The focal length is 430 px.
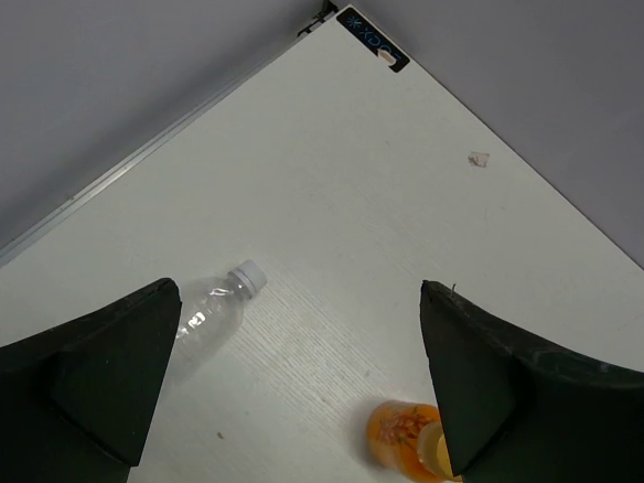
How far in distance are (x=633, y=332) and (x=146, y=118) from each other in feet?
2.055

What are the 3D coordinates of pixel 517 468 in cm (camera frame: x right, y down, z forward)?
(3.5, 4.1, 7.8)

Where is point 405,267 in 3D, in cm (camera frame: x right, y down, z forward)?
(9.2, 2.9, 48.4)

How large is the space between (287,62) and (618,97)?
363 mm

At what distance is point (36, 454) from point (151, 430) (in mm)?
346

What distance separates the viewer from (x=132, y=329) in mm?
110

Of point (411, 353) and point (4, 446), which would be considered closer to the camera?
point (4, 446)

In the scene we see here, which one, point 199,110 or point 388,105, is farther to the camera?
point 388,105

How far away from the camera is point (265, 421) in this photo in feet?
1.319

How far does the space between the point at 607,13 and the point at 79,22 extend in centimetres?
45.7

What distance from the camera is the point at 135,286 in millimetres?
410

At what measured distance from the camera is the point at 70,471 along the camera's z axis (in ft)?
0.272

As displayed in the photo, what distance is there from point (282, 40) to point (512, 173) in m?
0.350

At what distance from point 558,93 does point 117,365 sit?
529 mm

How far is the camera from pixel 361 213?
490 millimetres

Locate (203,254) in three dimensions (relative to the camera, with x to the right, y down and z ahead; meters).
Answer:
(-0.120, 0.013, 0.434)

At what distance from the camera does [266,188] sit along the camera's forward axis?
1.547ft

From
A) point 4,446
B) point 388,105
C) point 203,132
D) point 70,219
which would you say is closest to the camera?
point 4,446

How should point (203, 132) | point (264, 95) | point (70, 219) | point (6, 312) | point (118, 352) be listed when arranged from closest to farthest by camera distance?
point (118, 352) → point (6, 312) → point (70, 219) → point (203, 132) → point (264, 95)

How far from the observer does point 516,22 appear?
0.460m

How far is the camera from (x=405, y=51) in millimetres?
576

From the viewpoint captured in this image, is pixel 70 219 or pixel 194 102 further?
pixel 194 102

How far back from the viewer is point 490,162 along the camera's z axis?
21.85 inches
